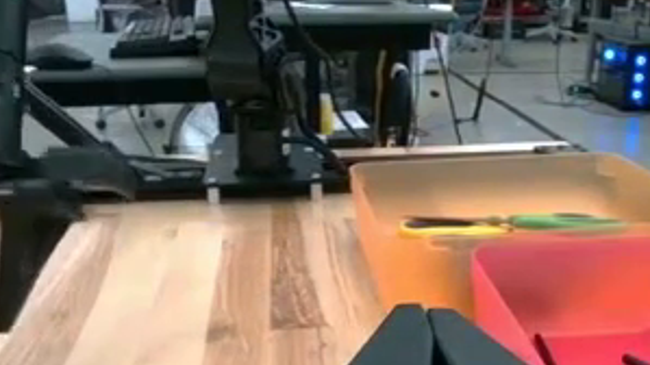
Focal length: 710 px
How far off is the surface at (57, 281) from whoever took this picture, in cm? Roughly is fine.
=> About 56 cm
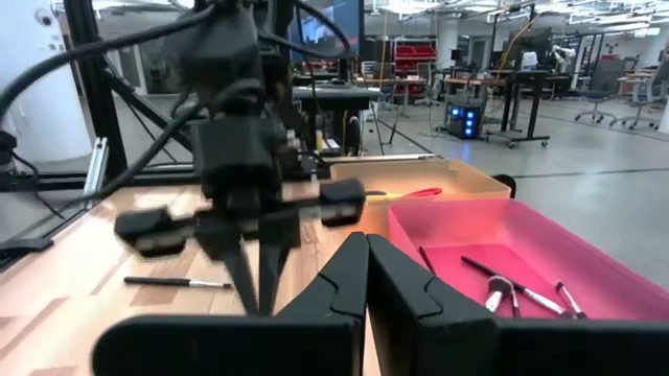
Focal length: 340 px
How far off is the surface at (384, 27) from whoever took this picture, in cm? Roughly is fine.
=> About 488 cm
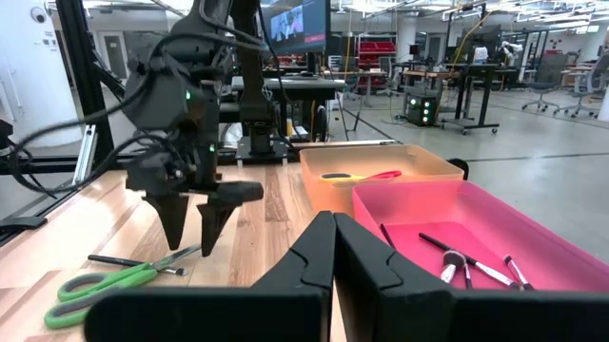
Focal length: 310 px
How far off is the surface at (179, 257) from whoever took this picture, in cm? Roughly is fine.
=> About 39 cm
